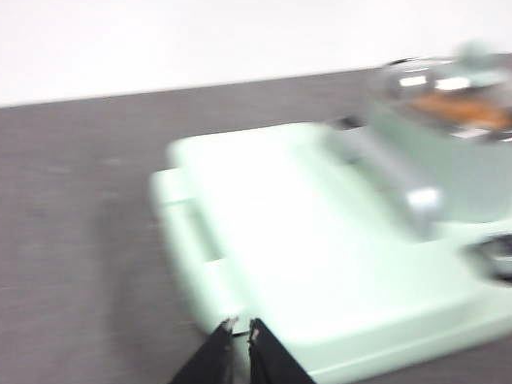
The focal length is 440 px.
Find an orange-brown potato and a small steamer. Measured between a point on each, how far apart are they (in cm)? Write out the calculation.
Orange-brown potato: pixel (466, 112), depth ≈ 37.9 cm
Small steamer: pixel (457, 159), depth ≈ 35.8 cm
Offset across the image ≈ 4.7 cm
Depth offset = 37.9 - 35.8 = 2.1 cm
Straight-line distance = sqrt(offset across the image^2 + depth offset^2) = sqrt(4.7^2 + 2.1^2) = 5.1 cm
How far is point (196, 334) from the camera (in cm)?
36.0
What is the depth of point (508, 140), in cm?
34.4
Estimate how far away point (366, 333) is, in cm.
27.0
